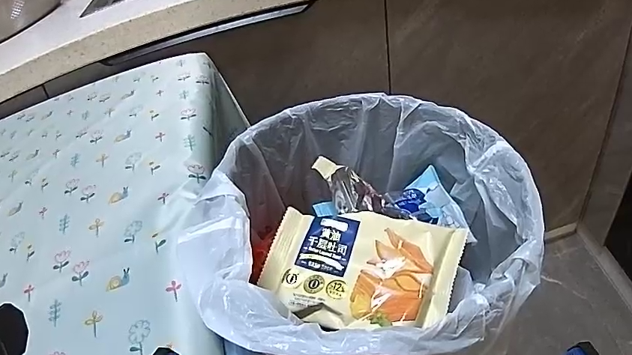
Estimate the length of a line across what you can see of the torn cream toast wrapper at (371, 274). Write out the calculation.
Actual size ≈ 13.9 cm
Endpoints: (267, 255), (451, 289)
Size in the image = √((451 − 267)² + (289 − 255)²) = 187 px
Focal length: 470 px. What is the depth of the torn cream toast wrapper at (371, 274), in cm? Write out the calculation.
Depth = focal length × actual size / size in the image = 470 × 13.9 / 187 = 34.9 cm
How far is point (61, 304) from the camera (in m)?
0.275
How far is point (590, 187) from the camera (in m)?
1.074
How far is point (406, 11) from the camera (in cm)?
62.9
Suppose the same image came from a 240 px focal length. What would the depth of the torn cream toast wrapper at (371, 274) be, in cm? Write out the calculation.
Depth = focal length × actual size / size in the image = 240 × 13.9 / 187 = 17.8 cm
